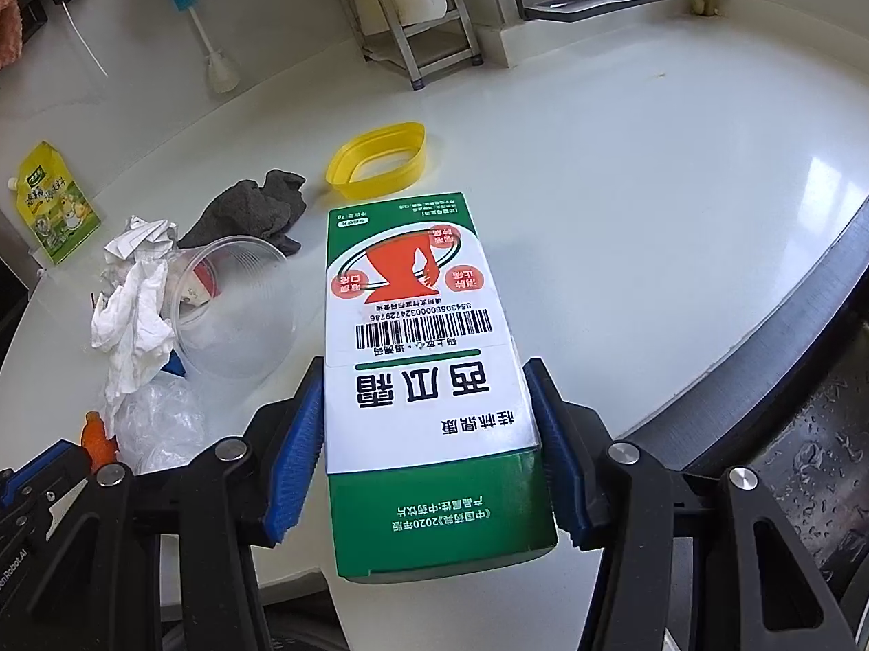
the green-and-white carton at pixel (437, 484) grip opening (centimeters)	5
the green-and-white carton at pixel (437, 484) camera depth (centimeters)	9
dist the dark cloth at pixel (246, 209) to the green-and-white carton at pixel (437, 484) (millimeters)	199
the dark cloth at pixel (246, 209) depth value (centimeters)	23
